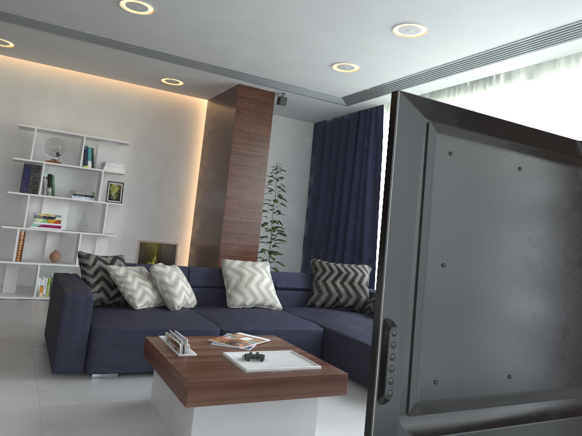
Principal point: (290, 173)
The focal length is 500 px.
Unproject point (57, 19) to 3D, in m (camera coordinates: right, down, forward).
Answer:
(-1.96, -1.29, 4.21)

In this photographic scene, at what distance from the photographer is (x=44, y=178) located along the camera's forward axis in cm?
545

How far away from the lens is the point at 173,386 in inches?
87.7

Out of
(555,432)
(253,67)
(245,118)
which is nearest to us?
(555,432)

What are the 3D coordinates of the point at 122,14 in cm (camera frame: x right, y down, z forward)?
(-133, -125, 396)

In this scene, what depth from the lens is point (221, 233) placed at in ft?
17.7

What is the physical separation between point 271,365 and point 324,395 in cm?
29

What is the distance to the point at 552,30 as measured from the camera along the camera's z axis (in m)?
3.46

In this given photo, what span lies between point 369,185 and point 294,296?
72.2 inches

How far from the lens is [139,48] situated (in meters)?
4.71

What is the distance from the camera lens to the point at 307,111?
6.56 meters

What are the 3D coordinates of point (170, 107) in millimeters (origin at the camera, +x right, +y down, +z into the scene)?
(-1528, -835, 6380)

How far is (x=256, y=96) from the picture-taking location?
5.67 m

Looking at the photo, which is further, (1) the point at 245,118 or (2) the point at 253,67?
(1) the point at 245,118

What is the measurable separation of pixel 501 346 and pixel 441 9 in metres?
2.79

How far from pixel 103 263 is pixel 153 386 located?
50.3 inches

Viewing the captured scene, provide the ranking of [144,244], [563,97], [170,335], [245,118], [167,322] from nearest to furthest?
[170,335] < [167,322] < [563,97] < [245,118] < [144,244]

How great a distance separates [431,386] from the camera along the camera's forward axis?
0.92m

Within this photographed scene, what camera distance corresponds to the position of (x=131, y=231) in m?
6.07

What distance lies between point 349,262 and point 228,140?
206 cm

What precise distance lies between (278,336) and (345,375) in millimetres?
1212

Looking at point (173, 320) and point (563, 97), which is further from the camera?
point (563, 97)

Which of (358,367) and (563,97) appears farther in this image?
(563,97)
